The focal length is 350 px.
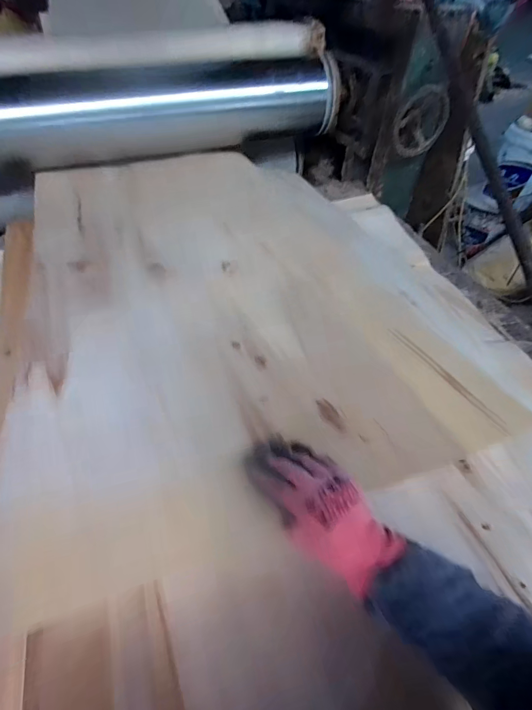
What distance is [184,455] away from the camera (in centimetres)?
42.4

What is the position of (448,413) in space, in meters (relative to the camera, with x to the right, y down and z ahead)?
(0.245, 0.078, 0.467)

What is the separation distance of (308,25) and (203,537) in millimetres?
1394

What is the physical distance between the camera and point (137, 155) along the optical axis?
3.702 ft

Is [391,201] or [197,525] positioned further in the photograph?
[391,201]

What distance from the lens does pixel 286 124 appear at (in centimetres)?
110.6

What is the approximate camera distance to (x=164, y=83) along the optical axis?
1.013m

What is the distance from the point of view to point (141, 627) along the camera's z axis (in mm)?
368

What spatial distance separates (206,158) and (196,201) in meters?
0.309

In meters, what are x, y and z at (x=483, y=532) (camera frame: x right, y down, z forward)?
(0.267, 0.218, 0.429)

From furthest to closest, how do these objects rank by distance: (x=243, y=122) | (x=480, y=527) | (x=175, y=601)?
(x=243, y=122) → (x=480, y=527) → (x=175, y=601)

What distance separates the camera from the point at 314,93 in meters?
1.029

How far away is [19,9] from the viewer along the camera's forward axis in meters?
1.624

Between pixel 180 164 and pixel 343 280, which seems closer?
pixel 343 280

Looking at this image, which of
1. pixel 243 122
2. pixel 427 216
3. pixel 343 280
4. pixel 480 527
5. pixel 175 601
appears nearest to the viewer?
pixel 175 601

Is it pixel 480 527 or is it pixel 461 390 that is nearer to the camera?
pixel 480 527

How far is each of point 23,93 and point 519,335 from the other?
4.425 feet

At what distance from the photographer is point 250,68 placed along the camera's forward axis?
3.379ft

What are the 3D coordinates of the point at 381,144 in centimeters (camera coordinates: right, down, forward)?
(35.7, -65.0, 107.9)

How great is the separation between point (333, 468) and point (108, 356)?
36.9 cm

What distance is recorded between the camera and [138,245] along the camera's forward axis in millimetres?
813

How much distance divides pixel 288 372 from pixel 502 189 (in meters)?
2.140

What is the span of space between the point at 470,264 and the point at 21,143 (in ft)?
7.371
